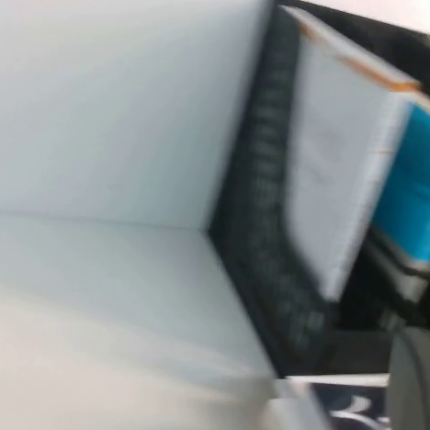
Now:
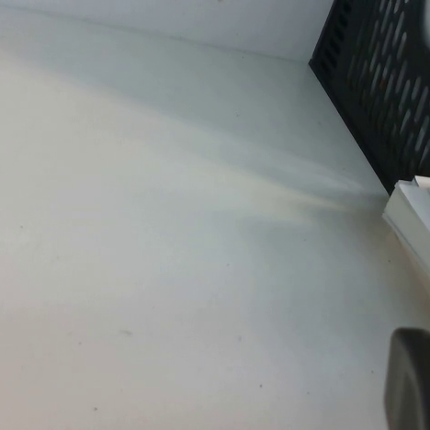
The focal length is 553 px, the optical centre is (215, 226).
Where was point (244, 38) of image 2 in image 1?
[143, 212]
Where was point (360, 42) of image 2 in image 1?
[244, 225]
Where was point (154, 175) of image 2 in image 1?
[50, 390]
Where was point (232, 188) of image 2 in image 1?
[128, 393]
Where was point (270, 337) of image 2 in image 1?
out of view
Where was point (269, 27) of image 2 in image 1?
[165, 202]
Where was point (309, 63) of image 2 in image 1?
[204, 229]
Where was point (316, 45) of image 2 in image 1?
[209, 214]
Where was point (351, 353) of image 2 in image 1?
out of view
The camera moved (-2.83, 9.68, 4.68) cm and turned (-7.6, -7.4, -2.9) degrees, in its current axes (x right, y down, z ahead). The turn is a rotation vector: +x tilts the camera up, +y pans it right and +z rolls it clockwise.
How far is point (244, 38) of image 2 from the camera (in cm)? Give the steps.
Same point in image 1: (143, 212)
Lens distortion: small
Without the rotation = (143, 212) rotated by (7.6, 7.4, 2.9) degrees = (217, 136)
Disparity in y = 136 - 38 = 98 px
Pixels from centre = 136 - 226 = -90 px
Depth = (focal length × move down - pixels from centre × move ahead) / disparity = (553 × 9.68 - (-90) × 4.68) / 98 = (5353.04 - (-421.2)) / 98 = 5774.24 / 98 = 58.9 cm
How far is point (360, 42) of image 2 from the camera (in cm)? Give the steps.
Same point in image 1: (244, 225)
Lens distortion: small
Without the rotation = (244, 225) rotated by (7.6, 7.4, 2.9) degrees = (319, 154)
Disparity in y = 154 - 42 = 112 px
Pixels from centre = 154 - 226 = -72 px
Depth = (focal length × move down - pixels from centre × move ahead) / disparity = (553 × 9.68 - (-72) × 4.68) / 112 = (5353.04 - (-336.96)) / 112 = 5690 / 112 = 50.8 cm
